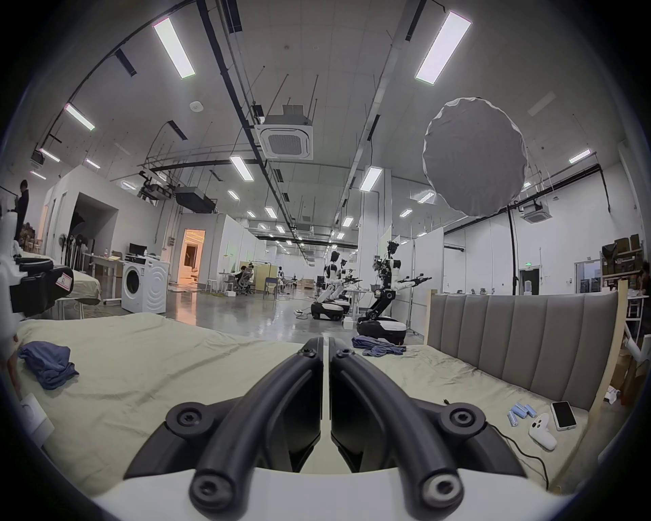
Relative to the camera, is point (277, 228) farther off than point (383, 265)?
[A] No
[B] Yes
-> B
Tell me if point (440, 266) is nearer to the camera than 100 cm.
[A] Yes
[B] No
-> B
What's the depth of point (234, 294) in this frame?
[A] 619 cm
[B] 376 cm
-> A
Tell me how far into the scene point (322, 315) sits, measured from the camera.
[A] 258 cm
[B] 712 cm
[C] 155 cm
[D] 429 cm
-> D
